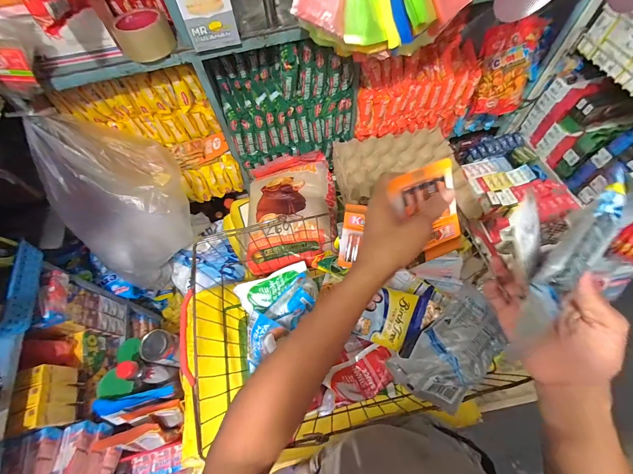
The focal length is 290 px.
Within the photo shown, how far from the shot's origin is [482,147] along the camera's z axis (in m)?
0.917

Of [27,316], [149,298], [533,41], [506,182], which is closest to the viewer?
[27,316]

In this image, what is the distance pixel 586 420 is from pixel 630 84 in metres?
0.796

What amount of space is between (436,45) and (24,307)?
1130 millimetres

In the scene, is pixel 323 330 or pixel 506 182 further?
pixel 506 182

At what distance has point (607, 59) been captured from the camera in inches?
27.70

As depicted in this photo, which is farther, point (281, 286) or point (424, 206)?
point (281, 286)

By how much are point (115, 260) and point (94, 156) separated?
0.263 meters

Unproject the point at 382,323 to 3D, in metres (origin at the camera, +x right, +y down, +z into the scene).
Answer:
(0.095, 0.125, 0.418)

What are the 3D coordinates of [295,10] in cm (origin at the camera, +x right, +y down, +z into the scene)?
(-3.0, -33.0, 42.3)

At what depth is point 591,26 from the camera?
0.720 m

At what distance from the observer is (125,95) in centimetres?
67.9

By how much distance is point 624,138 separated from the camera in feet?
2.329

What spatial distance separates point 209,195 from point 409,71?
638 millimetres

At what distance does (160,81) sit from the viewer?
2.196 feet

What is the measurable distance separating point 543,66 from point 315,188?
73.6cm

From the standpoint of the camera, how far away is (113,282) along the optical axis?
2.884 ft

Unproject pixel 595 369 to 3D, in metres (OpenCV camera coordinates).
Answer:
(0.255, 0.121, 0.266)

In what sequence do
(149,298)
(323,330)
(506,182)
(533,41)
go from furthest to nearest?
(149,298) > (506,182) > (533,41) > (323,330)

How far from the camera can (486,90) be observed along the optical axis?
0.764 meters

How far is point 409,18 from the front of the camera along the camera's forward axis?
0.418 meters

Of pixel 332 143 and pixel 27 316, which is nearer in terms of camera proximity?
pixel 27 316

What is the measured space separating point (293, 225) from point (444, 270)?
0.355 metres
